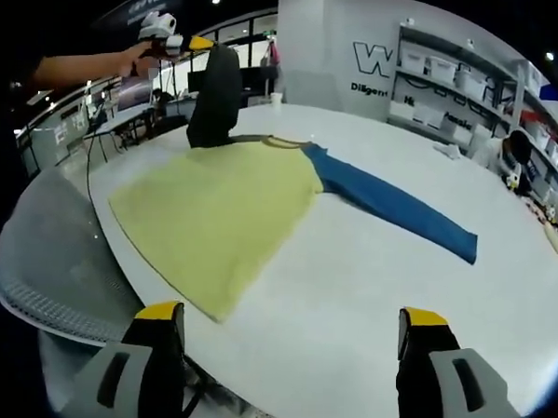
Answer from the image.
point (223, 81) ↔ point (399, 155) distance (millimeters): 515
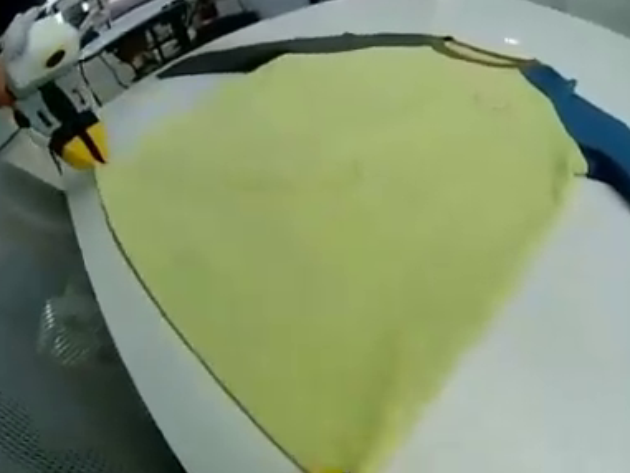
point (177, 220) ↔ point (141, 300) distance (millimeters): 62
